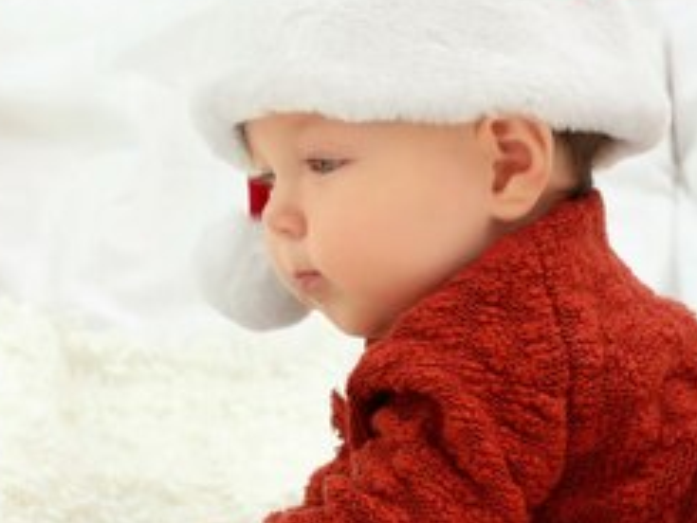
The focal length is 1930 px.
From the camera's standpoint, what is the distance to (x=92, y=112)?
6.36ft

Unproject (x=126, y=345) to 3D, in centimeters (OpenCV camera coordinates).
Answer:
(-19, 7, 163)

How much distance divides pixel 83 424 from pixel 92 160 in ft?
1.75

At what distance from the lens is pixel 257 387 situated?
1578 millimetres

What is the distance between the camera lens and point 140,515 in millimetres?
1234

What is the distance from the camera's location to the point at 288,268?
1033 mm

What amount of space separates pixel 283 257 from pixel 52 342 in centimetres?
55

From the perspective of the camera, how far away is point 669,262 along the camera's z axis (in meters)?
1.84

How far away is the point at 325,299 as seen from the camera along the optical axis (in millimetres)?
1041

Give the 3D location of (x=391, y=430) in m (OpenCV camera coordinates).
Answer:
(0.02, 0.08, 0.94)

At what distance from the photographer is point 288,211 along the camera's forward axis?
3.36ft

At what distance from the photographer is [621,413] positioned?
3.11 ft

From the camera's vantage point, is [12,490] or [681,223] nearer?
[12,490]

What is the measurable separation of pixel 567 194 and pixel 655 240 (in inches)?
32.2

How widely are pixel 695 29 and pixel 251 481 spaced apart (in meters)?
0.86

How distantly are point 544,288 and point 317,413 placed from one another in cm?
59

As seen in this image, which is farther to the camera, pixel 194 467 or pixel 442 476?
pixel 194 467

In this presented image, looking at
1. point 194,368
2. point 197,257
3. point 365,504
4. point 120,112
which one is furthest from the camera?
point 120,112

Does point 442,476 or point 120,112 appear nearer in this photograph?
point 442,476

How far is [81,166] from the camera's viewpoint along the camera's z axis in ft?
6.34

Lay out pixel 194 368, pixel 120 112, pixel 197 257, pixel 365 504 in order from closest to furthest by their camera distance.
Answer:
pixel 365 504
pixel 197 257
pixel 194 368
pixel 120 112

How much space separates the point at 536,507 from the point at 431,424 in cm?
7

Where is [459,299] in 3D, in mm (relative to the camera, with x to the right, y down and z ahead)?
(54, 19, 961)
